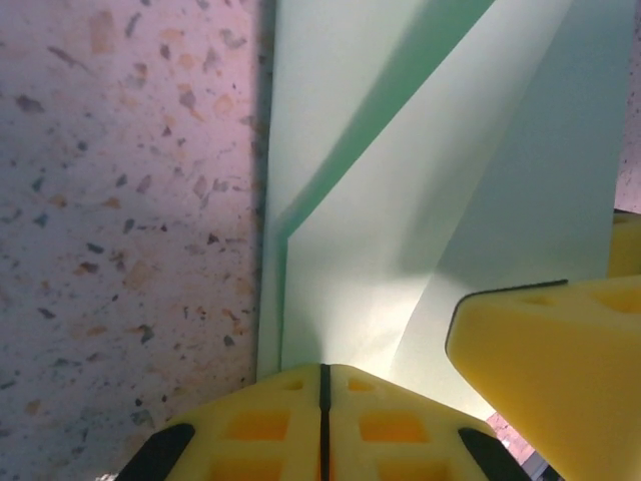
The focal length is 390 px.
Okay, how far behind the spot at (385, 69) does the spot at (505, 263) sit? (Unit: inches) Leave out the unit.
1.4
Okay, how far behind the spot at (94, 321) does the spot at (568, 211) sit? (Unit: inches) Leave out the unit.
2.5
Camera-to-spot at (32, 327) range? (Unit: inches) Leave out the unit.
2.3
